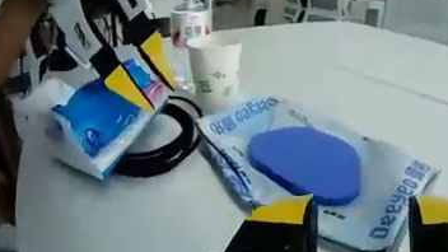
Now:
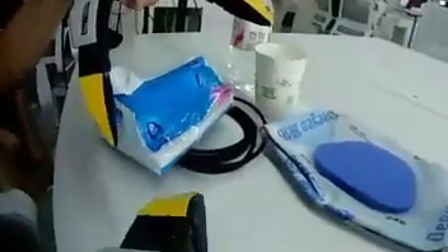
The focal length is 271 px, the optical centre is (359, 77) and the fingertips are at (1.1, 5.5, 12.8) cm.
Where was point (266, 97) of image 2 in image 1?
[203, 91]
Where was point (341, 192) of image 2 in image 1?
[275, 186]
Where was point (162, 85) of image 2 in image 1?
[95, 91]
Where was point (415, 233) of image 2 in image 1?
[356, 230]
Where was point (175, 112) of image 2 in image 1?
[111, 116]
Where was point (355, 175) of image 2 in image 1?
[290, 165]
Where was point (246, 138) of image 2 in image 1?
[183, 135]
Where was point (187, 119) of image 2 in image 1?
[122, 121]
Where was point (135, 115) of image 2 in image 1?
[71, 124]
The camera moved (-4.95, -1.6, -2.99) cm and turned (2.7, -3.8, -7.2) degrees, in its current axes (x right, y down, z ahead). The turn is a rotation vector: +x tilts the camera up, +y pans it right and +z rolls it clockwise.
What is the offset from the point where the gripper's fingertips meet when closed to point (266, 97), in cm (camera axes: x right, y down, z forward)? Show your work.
In image 1: (203, 91)
Lens distortion: too large to triangulate
Depth by eye ~ 32.1 cm
Right of the camera ~ -11.6 cm
Down from the camera ~ 2.4 cm
Offset = (right, down, depth) - fingertips = (-11.6, 2.4, 32.1) - (1.1, 5.5, 12.8) = (-12.7, -3.1, 19.3) cm
If I closed now, would that point be between the fingertips? no
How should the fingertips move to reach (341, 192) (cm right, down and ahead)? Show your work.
In image 1: (275, 186)
Lens distortion: too large to triangulate
Depth by eye ~ 22.6 cm
Right of the camera ~ -1.6 cm
Down from the camera ~ 10.3 cm
Offset = (right, down, depth) - fingertips = (-1.6, 10.3, 22.6) - (1.1, 5.5, 12.8) = (-2.7, 4.8, 9.8) cm
If I closed now, would that point be between the fingertips? no
